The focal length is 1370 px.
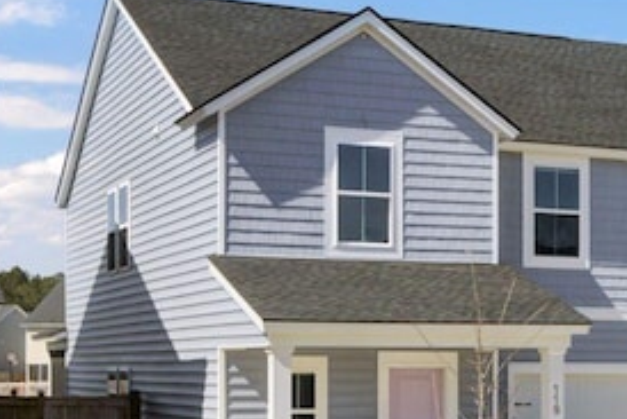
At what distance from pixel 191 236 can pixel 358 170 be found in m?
2.79

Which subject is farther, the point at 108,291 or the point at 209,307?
the point at 108,291

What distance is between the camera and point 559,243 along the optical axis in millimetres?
22084

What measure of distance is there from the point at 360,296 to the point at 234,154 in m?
2.91

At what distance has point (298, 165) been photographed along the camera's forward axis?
20.3 m

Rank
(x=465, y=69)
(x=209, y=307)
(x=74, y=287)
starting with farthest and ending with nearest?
1. (x=74, y=287)
2. (x=465, y=69)
3. (x=209, y=307)

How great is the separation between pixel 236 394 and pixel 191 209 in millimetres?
3180

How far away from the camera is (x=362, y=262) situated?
20.3m

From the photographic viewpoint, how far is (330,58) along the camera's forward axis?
20.6 m

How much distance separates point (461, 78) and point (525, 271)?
11.6ft

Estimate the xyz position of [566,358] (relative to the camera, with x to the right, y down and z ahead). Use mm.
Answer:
(4105, 2414, 21960)

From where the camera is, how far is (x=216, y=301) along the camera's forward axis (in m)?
19.8

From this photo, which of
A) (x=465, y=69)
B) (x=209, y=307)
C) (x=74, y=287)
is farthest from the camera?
(x=74, y=287)

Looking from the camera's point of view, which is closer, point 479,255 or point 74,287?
point 479,255

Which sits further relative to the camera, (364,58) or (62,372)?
(62,372)

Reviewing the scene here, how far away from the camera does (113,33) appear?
2577cm

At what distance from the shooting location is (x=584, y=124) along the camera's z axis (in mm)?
22664

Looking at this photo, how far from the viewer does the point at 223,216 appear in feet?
65.3

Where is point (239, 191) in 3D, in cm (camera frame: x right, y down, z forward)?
(-106, -26, 1997)

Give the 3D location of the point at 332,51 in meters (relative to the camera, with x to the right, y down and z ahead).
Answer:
(0.30, -2.35, 20.61)

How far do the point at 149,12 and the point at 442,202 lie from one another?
650cm

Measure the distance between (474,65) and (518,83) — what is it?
101 cm

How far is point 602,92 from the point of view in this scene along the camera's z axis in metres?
24.5
